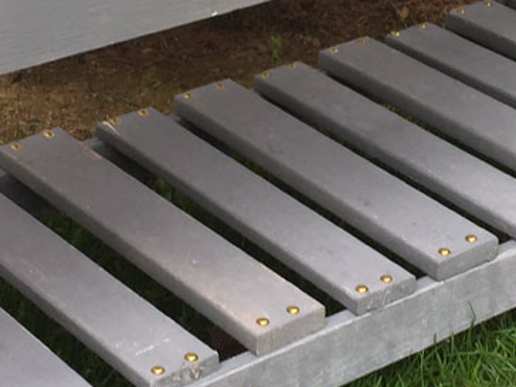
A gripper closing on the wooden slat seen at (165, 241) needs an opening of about 0.08 metres.
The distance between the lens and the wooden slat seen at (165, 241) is 2.47 metres.
